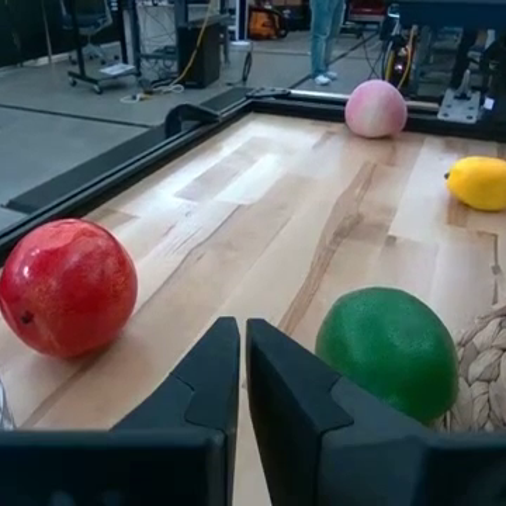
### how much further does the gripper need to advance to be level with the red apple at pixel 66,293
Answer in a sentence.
Looking down the gripper's axis, the fingertips are behind the red apple at pixel 66,293 by 131 mm.

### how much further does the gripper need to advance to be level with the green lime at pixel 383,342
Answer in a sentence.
Looking down the gripper's axis, the fingertips are behind the green lime at pixel 383,342 by 87 mm.

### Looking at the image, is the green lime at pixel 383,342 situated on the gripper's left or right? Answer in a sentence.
For alignment with the green lime at pixel 383,342, the direction of travel is right.

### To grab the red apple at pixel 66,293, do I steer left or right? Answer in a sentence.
Aligning the TCP with the red apple at pixel 66,293 requires a shift to the left.

